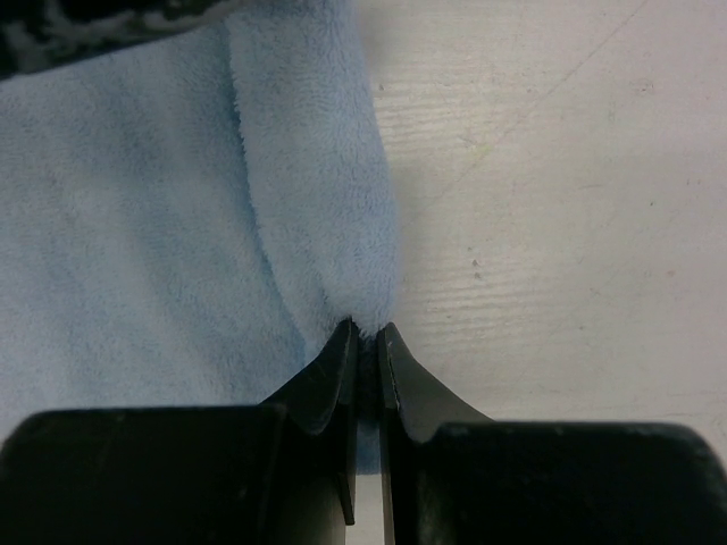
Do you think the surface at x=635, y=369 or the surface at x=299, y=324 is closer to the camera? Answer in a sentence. The surface at x=635, y=369 and the surface at x=299, y=324 differ in depth, and the closer of them is the surface at x=299, y=324.
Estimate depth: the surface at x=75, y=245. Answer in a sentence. The distance between the lens and the surface at x=75, y=245 is 0.146 m.
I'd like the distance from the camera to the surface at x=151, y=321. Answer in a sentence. The surface at x=151, y=321 has a depth from the camera of 0.151 m.
